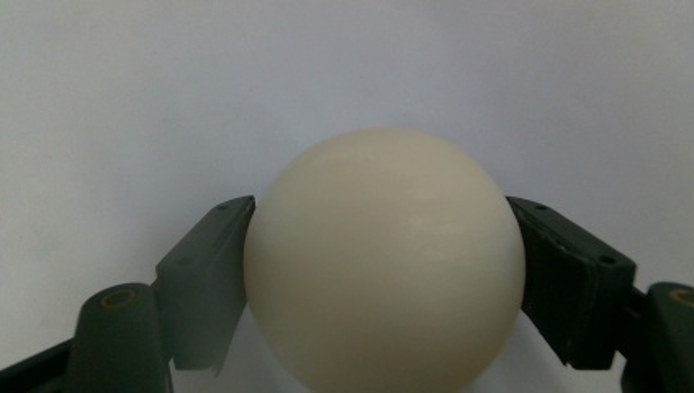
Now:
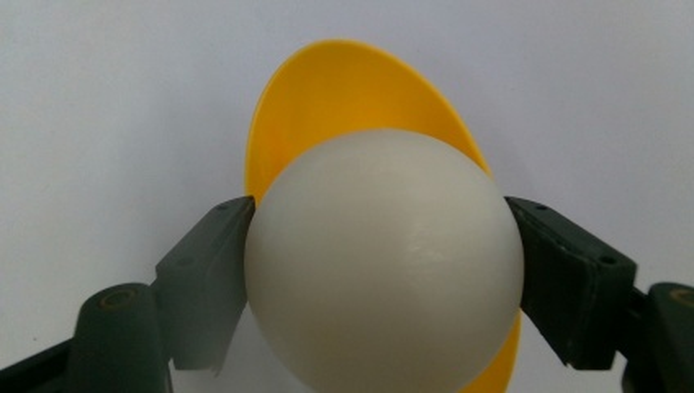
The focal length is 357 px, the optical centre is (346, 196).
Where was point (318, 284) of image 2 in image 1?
moved
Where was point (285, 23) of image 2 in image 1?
out of view
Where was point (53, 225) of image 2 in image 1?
out of view
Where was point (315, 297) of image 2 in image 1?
moved
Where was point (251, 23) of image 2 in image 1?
out of view
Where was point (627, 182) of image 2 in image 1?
out of view
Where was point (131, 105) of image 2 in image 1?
out of view
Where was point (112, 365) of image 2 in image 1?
on the gripper
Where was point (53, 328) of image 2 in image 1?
out of view
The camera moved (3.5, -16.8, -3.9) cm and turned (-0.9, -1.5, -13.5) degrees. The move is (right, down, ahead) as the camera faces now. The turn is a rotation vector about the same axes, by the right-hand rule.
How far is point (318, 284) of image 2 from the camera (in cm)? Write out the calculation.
Match in image 1: it moved, so can't triangulate
Depth ≈ 7.2 cm
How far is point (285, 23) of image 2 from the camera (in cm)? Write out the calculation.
Match in image 1: out of view, so can't triangulate
Depth ≈ 17.3 cm
